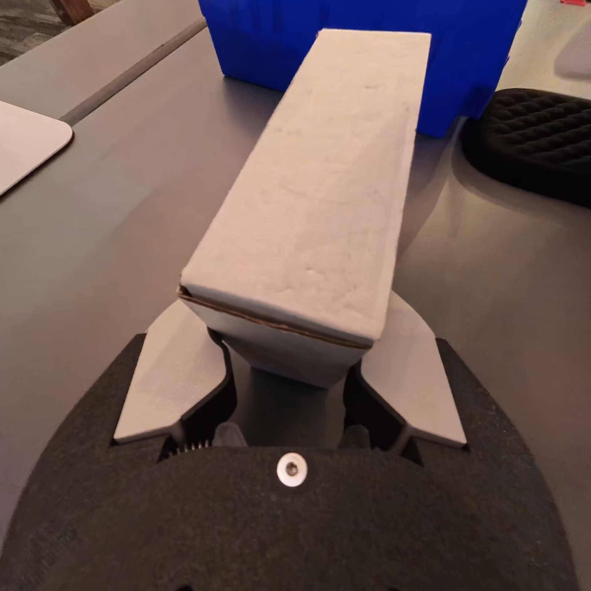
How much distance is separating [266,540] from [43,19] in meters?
3.61

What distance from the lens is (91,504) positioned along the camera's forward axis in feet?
0.15

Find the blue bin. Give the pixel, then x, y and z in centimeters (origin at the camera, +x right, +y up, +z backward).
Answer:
(255, 41), at (-4.0, 25.5, -24.9)

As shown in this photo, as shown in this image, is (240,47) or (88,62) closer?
(240,47)

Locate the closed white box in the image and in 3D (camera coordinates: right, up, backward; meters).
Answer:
(323, 179), at (0.008, 0.035, -0.074)

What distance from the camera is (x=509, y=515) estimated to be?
0.154ft

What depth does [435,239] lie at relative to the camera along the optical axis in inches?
7.78

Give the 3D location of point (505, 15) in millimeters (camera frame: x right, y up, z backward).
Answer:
(138, 184, -163)

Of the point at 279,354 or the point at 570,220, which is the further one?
the point at 570,220

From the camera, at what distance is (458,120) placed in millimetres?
261

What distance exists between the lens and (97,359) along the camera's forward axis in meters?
0.16

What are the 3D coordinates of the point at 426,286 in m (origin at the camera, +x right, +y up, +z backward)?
(0.095, 0.006, -0.180)

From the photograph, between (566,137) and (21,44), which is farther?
(21,44)

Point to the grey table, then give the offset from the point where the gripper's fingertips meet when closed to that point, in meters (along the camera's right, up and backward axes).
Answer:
[112,223], offset (-0.151, 0.051, -0.062)

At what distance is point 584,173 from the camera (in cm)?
19.8

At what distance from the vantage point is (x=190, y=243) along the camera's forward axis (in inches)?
7.76

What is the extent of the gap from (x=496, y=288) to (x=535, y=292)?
27 millimetres

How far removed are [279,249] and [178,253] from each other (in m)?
0.16

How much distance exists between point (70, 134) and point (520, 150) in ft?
1.38

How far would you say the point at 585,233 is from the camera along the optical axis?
0.20 metres
